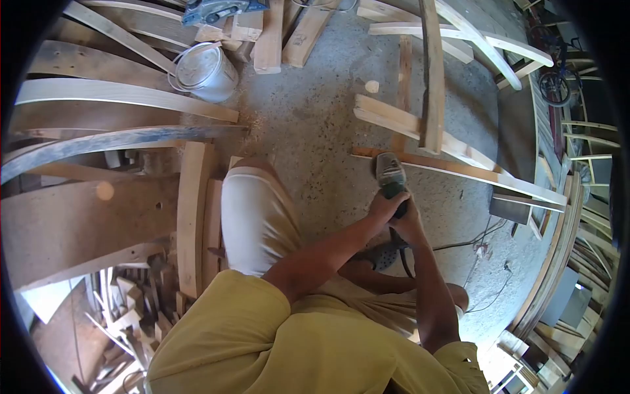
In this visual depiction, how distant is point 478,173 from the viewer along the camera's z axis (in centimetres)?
49.5

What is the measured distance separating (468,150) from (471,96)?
0.622 m

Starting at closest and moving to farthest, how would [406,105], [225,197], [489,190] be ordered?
[225,197] → [406,105] → [489,190]

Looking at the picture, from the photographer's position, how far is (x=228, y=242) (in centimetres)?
37.3

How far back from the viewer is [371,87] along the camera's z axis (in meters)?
0.674

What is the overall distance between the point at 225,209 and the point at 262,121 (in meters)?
0.440

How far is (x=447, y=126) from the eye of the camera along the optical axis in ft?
2.227

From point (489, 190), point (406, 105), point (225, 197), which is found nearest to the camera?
point (225, 197)

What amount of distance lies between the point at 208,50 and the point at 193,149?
0.332 metres

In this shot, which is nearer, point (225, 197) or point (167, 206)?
point (225, 197)

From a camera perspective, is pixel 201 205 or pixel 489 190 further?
pixel 489 190

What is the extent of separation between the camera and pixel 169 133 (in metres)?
0.414

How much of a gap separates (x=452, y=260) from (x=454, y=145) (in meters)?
0.677

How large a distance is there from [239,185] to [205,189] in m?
0.357

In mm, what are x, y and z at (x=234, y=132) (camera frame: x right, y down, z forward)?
(-284, -238, 658)

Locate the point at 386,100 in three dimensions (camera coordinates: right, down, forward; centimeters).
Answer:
(28.2, -38.9, 69.7)

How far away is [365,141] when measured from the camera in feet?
2.313

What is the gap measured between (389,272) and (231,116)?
2.720 ft

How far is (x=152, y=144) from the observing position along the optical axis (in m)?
0.382

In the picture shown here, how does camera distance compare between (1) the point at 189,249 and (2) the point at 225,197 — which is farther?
(1) the point at 189,249

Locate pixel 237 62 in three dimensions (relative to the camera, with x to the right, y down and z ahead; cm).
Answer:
(-30.5, -54.0, 62.9)

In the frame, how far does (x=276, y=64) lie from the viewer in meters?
0.546

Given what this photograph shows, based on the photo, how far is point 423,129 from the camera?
32.2 cm
